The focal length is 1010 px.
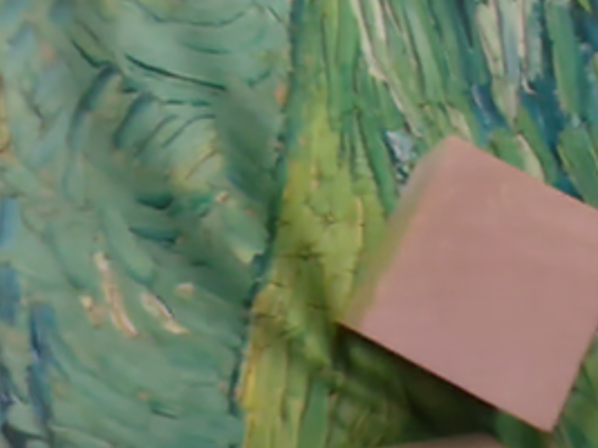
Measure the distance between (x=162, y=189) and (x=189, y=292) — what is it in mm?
33

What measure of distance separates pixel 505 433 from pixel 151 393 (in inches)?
4.42

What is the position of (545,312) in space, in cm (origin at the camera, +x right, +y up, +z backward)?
(6.5, -2.3, -26.5)

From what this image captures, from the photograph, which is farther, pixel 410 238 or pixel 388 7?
pixel 388 7

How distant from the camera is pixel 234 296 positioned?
0.319m

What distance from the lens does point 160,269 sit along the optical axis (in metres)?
0.319

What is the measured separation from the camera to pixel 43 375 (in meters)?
0.317

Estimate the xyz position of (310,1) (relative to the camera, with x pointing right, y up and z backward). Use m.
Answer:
(0.004, 0.072, -0.326)

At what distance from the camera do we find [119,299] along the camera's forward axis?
31.9cm

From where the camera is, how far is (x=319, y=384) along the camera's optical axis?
31.9 centimetres

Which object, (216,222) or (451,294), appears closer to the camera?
(451,294)

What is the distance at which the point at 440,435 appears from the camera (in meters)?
0.320

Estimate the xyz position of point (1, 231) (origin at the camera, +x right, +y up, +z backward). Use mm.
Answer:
(-91, -2, -319)

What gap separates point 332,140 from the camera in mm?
324

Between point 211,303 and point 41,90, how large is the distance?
0.278 ft

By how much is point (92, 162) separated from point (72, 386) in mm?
69

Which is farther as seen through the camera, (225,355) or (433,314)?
(225,355)

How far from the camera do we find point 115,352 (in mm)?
318

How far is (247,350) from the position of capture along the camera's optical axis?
1.046 ft

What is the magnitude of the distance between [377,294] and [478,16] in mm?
114
